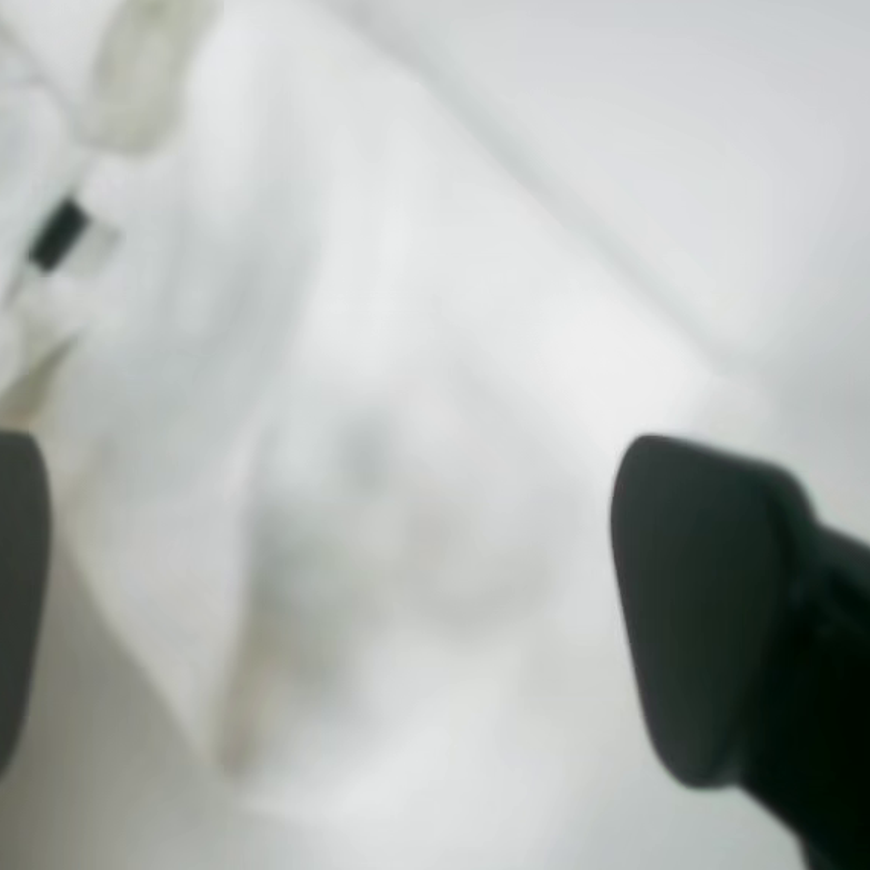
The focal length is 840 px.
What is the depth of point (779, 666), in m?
0.072
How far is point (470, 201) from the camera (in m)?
0.288
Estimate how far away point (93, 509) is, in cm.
28.9
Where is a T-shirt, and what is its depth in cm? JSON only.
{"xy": [293, 489], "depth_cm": 27.1}
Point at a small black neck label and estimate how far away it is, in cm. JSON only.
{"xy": [58, 233], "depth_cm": 31.2}
